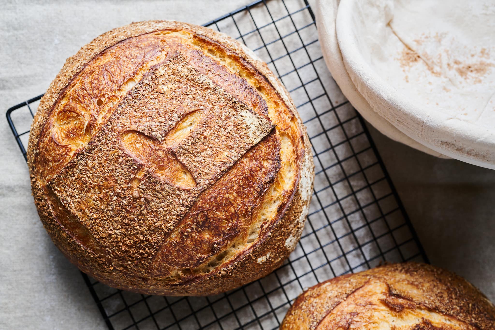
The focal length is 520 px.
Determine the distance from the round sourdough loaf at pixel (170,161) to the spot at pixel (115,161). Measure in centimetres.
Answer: Close to 4.3 centimetres.
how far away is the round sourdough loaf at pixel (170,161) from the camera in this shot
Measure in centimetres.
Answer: Somewhere near 41.1 centimetres.
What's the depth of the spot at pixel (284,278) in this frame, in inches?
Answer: The spot at pixel (284,278) sits about 20.6 inches away.
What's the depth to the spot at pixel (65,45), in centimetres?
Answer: Its depth is about 52.4 centimetres.
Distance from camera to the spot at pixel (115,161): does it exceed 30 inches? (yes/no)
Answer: no
